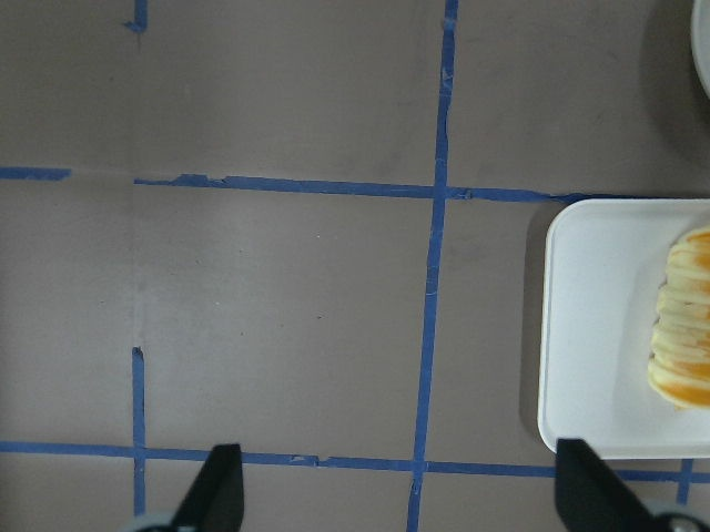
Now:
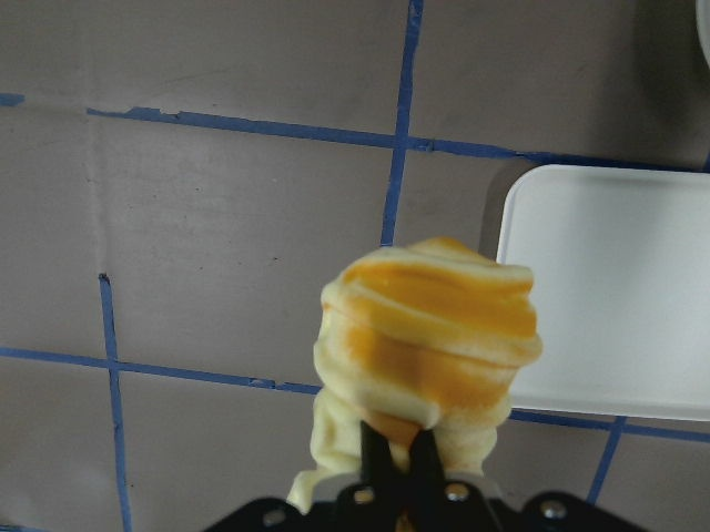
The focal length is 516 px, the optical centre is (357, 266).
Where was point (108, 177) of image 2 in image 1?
[149, 245]
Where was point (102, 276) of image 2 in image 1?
[136, 350]
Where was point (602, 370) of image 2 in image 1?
[662, 412]
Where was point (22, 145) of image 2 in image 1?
[63, 218]
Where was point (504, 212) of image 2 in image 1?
[545, 252]
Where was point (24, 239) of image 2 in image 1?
[55, 316]
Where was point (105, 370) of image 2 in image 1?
[130, 460]
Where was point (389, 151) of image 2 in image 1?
[430, 201]
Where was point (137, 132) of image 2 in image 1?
[182, 198]
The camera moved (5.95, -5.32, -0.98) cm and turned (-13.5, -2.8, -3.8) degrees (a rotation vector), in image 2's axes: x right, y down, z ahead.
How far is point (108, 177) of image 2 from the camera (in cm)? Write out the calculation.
Same point in image 1: (149, 245)
Lens distortion: small
Without the rotation = (149, 245) rotated by (13.5, 2.8, 3.8) degrees = (176, 108)
Disparity in y = 108 - 177 = -69 px
Pixels from centre = 108 - 266 = -158 px
Depth = (focal length · move down - pixels from centre · move ahead) / disparity = (516 · (-5.32) - (-158) · (-0.98)) / (-69) = (-2745.12 - 154.84) / (-69) = -2899.96 / (-69) = 42.0 cm
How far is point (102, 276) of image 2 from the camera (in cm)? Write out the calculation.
Same point in image 1: (136, 350)
Lens distortion: small
Without the rotation = (136, 350) rotated by (13.5, 2.8, 3.8) degrees = (166, 214)
Disparity in x = 166 - 102 = 64 px
Pixels from centre = 166 - 357 = -191 px
Depth = (focal length · move right - pixels from centre · move ahead) / disparity = (516 · 5.95 - (-191) · (-0.98)) / 64 = (3070.2 - 187.18) / 64 = 2883.02 / 64 = 45.0 cm
